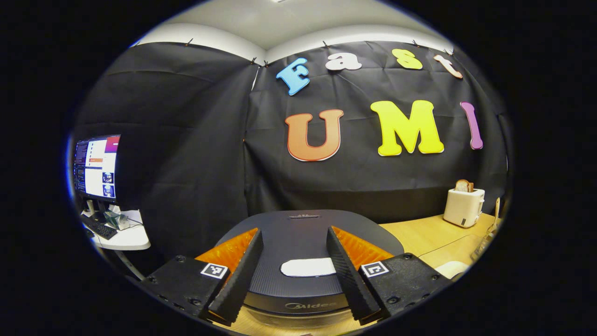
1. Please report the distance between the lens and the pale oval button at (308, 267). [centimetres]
roughly 10.1 centimetres
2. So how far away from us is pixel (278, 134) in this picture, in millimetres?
roughly 758 millimetres
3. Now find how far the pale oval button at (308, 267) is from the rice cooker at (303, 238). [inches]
roughly 2.3 inches
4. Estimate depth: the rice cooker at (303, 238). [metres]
roughly 0.161 metres
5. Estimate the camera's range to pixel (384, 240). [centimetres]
roughly 13.1 centimetres
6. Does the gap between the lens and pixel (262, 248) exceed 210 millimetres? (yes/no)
no
